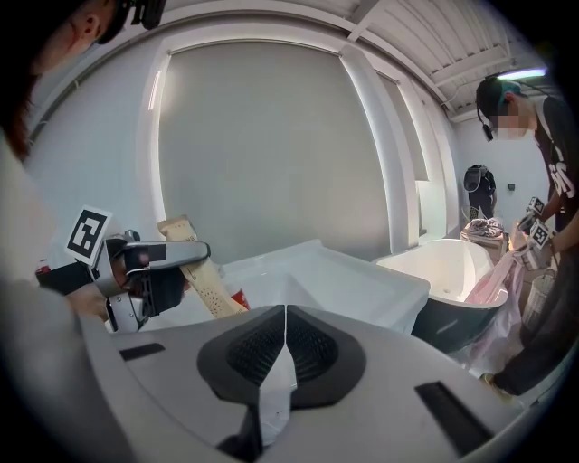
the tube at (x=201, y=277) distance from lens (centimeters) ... 15
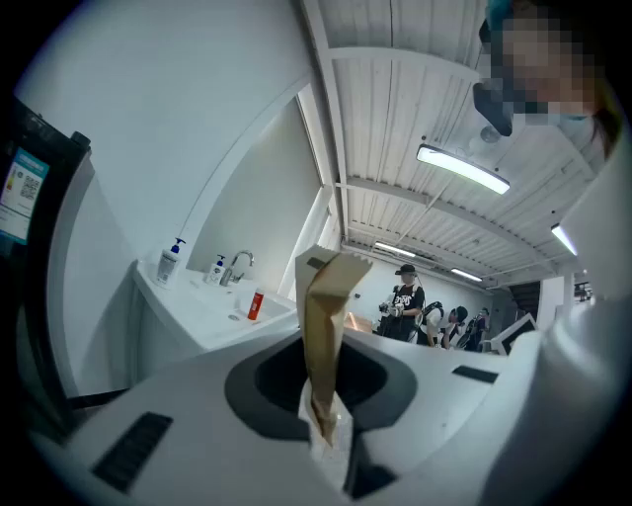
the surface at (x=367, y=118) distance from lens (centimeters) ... 134
